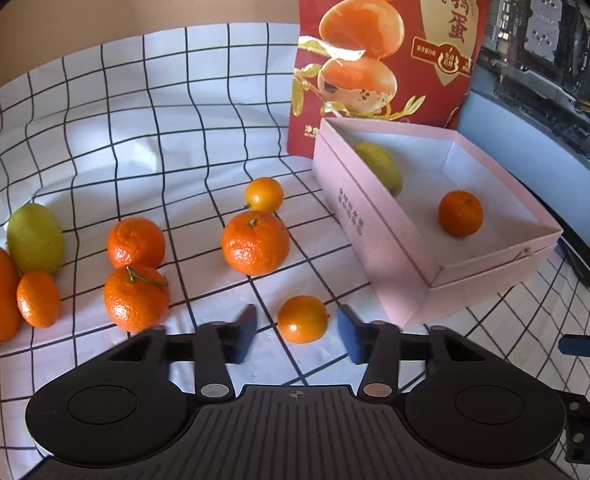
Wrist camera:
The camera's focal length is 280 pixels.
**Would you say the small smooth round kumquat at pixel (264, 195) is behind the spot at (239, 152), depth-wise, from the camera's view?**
no

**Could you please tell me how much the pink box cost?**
Sorry, the photo can't show its price.

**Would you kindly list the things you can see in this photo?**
I can see orange citrus fruits, yellow-green fruits, an open pink box, a red package, a white cloth with dark grid lines, a black gripper and some equipment at the upper right.

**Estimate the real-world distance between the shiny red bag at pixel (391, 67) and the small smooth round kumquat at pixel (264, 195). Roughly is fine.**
around 19cm

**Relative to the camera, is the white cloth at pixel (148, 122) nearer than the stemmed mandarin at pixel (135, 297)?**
no

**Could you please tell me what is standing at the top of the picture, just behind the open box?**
A red printed package.

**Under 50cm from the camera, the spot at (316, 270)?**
yes

